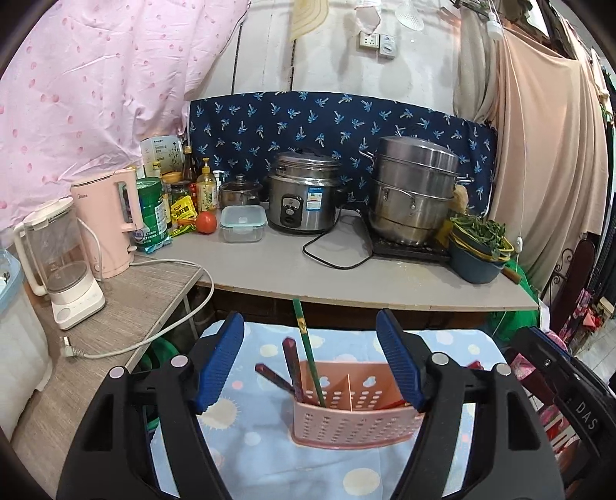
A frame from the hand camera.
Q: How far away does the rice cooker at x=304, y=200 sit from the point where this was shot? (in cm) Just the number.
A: 72.8
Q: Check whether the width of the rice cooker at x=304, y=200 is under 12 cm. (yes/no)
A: no
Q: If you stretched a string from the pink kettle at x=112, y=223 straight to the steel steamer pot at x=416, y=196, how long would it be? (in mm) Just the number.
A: 793
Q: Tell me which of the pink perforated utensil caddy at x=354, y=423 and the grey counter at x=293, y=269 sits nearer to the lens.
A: pink perforated utensil caddy
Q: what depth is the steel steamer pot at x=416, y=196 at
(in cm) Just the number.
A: 60.7
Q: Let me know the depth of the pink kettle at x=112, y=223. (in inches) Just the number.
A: 16.1
